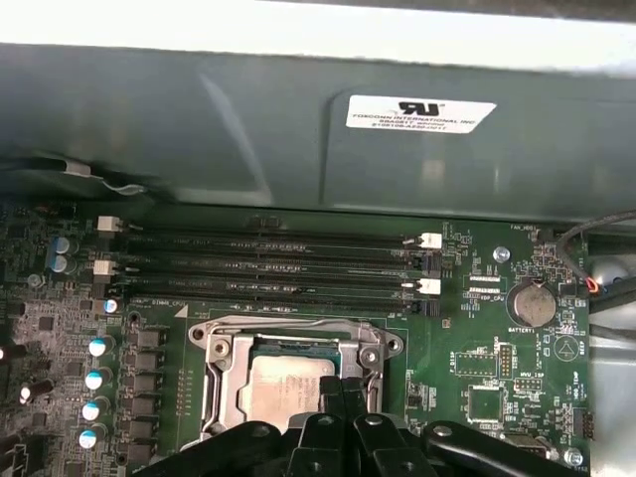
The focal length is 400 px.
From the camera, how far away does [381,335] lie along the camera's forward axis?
189mm

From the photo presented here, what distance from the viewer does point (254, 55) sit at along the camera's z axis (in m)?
0.048

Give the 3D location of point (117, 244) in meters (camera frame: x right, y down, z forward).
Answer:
(-0.091, 0.001, 0.181)

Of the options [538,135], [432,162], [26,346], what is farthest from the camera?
[26,346]

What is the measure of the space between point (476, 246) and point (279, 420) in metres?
0.125

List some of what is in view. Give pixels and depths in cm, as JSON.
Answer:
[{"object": "coin battery", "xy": [534, 303], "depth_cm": 18.6}, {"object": "cpu cover", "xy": [349, 355], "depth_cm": 18.2}]

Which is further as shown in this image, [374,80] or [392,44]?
[374,80]

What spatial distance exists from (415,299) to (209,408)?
0.356 feet

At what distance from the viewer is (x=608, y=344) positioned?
205 mm

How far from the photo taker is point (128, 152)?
0.442ft

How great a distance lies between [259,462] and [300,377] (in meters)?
0.076

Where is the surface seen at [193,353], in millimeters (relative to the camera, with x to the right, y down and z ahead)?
(-59, 53, 189)

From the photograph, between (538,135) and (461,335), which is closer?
(538,135)

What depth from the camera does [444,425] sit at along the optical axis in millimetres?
108

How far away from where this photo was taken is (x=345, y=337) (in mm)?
188

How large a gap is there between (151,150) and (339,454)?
0.107 meters

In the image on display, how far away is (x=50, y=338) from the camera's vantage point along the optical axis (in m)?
0.189

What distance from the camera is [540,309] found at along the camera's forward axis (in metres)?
0.186
